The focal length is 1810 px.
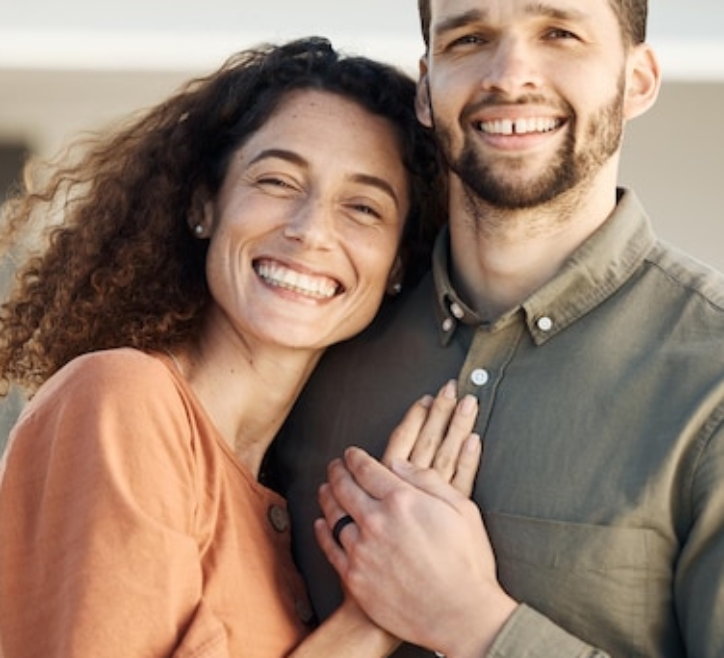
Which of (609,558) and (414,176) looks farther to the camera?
(414,176)

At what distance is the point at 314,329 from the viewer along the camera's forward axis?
86.1 inches

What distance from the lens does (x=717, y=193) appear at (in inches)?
229

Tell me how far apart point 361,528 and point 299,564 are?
197 millimetres

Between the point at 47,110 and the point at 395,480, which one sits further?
the point at 47,110

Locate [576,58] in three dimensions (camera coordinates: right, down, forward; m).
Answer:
(0.25, -0.31, 2.10)

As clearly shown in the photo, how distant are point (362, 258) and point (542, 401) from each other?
0.31m

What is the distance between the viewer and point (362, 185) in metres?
2.22

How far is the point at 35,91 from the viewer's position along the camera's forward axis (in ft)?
19.6

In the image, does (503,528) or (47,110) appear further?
(47,110)

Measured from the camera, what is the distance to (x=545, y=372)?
6.75 feet

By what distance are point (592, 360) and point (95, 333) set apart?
2.02ft

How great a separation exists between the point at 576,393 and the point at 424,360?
0.24 metres

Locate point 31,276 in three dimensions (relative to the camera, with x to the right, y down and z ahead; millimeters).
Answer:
(-434, -69, 2392)

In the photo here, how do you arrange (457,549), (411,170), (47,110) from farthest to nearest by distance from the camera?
(47,110)
(411,170)
(457,549)

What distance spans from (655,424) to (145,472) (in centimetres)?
55

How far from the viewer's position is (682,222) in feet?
19.0

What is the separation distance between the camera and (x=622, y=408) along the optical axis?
198 cm

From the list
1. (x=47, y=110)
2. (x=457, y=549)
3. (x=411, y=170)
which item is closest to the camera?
(x=457, y=549)

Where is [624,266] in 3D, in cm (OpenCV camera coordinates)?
(31, -7, 210)

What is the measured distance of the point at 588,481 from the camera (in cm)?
197

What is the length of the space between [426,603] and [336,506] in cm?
21

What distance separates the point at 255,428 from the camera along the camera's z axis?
2.23m
